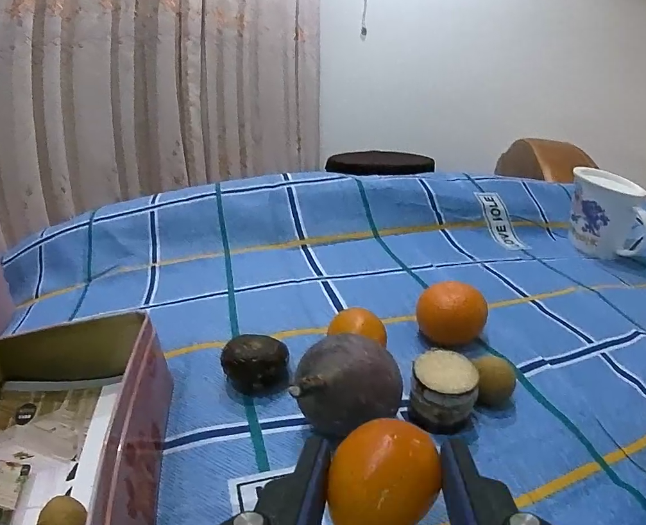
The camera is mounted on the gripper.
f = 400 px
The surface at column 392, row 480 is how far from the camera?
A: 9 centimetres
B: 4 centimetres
A
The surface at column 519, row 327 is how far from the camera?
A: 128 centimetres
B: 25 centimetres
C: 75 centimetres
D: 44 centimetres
B
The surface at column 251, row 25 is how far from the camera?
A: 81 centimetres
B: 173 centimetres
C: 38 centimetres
B
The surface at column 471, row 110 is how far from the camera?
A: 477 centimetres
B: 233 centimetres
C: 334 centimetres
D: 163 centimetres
B
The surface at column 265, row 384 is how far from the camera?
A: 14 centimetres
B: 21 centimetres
B
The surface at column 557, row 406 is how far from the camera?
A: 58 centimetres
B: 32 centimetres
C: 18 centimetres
C
